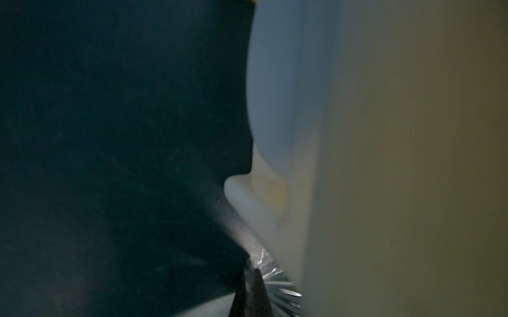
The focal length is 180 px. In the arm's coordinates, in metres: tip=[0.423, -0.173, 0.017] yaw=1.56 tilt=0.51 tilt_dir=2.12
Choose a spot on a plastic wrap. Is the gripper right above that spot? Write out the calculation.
Plastic wrap: at (275, 277)
Where the gripper would land: (251, 265)
Error right in the picture ≈ 0.011 m
Error up in the picture ≈ -0.008 m
Picture right, in the arm's axes = (cos(yaw), sin(yaw)) = (cos(1.56), sin(1.56)) = (0.011, 1.000)
Picture up, in the arm's axes = (-sin(yaw), cos(yaw)) = (-1.000, 0.011)
Move = error right × picture right + error up × picture up = 0.011 × (0.011, 1.000) + (-0.008) × (-1.000, 0.011) = (0.008, 0.011) m
New position = tip + move = (0.423, -0.173) + (0.008, 0.011) = (0.431, -0.162) m
Length of the move = √(0.008² + 0.011²) = 0.014 m
Lined up (within 0.02 m)? 0.014 < 0.02, so yes
